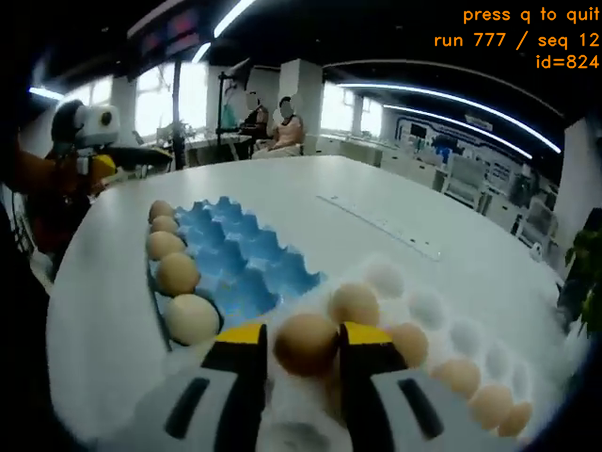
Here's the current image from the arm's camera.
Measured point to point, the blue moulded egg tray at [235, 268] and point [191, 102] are 4.49 metres apart.
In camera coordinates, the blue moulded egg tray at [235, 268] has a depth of 0.18 metres.
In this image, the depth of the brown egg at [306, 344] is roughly 0.10 metres.
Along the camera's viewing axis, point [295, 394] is 0.08 metres out.
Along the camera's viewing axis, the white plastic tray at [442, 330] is 0.12 metres out.
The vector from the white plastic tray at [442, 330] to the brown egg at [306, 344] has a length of 0.12 metres.
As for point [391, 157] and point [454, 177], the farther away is point [391, 157].
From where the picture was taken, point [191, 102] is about 2.93 metres away.
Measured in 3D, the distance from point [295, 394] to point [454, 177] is 2.46 metres.
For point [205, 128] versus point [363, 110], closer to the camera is point [205, 128].
